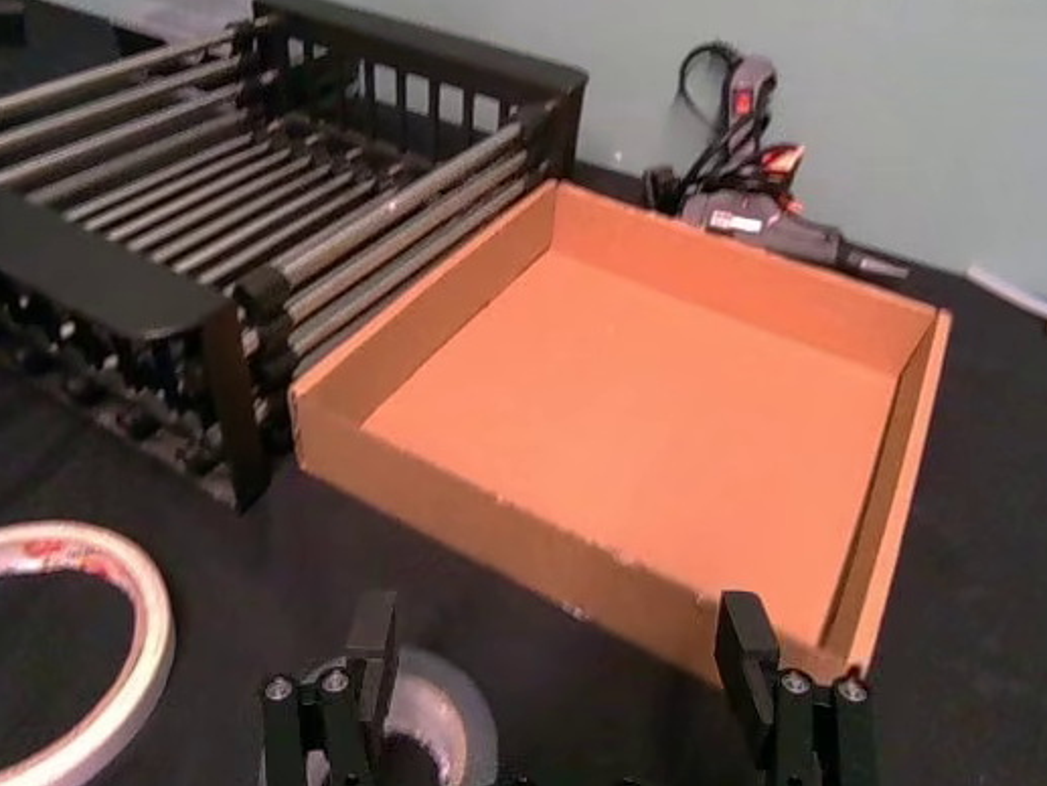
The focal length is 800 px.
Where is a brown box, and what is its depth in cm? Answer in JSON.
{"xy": [628, 408], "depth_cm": 34.4}
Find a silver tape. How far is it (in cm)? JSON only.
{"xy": [438, 714], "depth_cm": 21.9}
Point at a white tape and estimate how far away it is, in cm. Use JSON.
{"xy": [144, 649], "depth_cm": 23.0}
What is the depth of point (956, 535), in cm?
30.4
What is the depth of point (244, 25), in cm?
45.2
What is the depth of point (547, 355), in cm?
36.6
